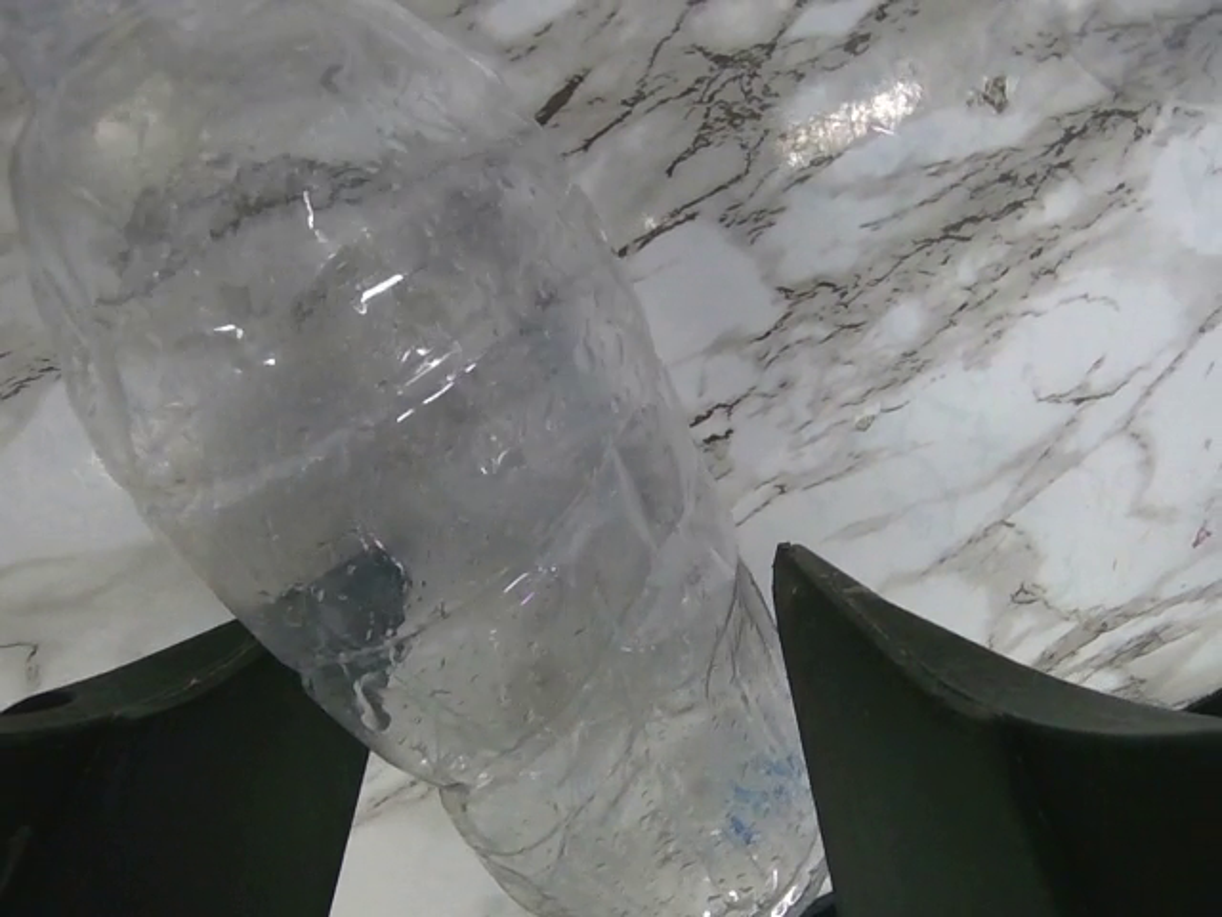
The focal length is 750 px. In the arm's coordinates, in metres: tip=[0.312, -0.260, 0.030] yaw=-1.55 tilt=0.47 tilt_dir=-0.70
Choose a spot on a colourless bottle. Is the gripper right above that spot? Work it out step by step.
Colourless bottle: pixel (382, 344)
Spot straight below the gripper: (565, 524)
Error right in the image ≈ -0.031 m
Error up in the image ≈ 0.051 m
Image right, in the arm's axes = (cos(yaw), sin(yaw)) = (cos(-1.55), sin(-1.55)) = (0.021, -1.000)
Image up, in the arm's axes = (-sin(yaw), cos(yaw)) = (1.000, 0.021)
Move = error right * image right + error up * image up = -0.031 * (0.021, -1.000) + 0.051 * (1.000, 0.021) = (0.050, 0.032) m
Goal = tip + move = (0.312, -0.260) + (0.050, 0.032) = (0.362, -0.228) m
Distance to move = sqrt(0.050^2 + 0.032^2) = 0.059 m
Lined up (within 0.02 m)? 0.059 >= 0.02, so no
